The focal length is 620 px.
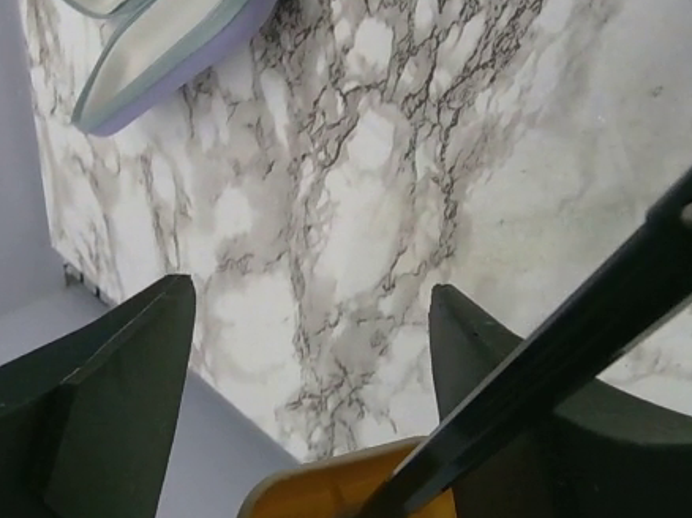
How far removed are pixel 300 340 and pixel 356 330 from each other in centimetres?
5.1

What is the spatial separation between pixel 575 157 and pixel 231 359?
295 mm

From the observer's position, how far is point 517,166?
246 mm

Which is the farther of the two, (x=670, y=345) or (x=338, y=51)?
(x=338, y=51)

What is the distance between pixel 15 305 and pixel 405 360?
1.489 feet

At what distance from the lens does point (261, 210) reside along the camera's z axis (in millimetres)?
361

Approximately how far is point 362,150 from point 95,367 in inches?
8.62

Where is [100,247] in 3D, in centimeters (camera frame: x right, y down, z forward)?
(-21.0, -1.0, 52.2)

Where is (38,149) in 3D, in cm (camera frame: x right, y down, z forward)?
(-27.4, -9.8, 53.8)

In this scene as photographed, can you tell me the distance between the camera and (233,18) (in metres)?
0.25

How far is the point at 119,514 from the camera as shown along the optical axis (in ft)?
0.34

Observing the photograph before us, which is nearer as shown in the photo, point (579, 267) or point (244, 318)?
point (579, 267)

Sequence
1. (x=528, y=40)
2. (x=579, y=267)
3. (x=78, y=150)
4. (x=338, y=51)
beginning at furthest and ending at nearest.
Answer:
(x=78, y=150) → (x=338, y=51) → (x=579, y=267) → (x=528, y=40)

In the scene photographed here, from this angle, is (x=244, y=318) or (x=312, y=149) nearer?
(x=312, y=149)

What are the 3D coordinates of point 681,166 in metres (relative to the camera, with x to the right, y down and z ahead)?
(0.113, -0.031, 0.207)

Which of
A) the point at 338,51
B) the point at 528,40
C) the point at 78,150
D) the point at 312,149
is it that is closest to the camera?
the point at 528,40

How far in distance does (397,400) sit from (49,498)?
0.28 m

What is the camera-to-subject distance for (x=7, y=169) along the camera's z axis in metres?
0.54

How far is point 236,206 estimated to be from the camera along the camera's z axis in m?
0.38

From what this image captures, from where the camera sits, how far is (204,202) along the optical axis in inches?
15.61

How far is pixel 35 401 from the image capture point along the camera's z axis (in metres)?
0.08

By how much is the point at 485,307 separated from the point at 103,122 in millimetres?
229

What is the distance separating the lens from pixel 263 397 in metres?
0.44
